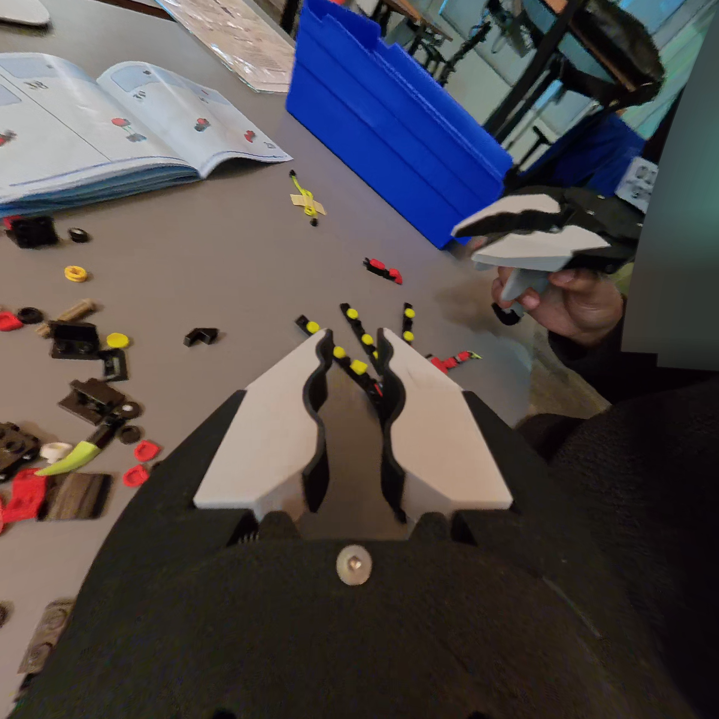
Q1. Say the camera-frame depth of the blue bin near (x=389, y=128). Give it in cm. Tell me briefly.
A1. Depth: 33.9 centimetres.

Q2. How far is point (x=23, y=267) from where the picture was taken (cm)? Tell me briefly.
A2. Looks like 14.5 centimetres.

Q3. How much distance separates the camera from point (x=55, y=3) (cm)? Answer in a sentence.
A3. The depth is 25.3 centimetres.

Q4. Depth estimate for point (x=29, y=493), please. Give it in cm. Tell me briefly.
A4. Approximately 10.7 centimetres.

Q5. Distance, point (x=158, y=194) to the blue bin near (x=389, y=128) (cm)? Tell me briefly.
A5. Straight line: 26.1 centimetres.

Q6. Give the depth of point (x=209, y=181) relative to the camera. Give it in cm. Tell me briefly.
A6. 24.2 centimetres.

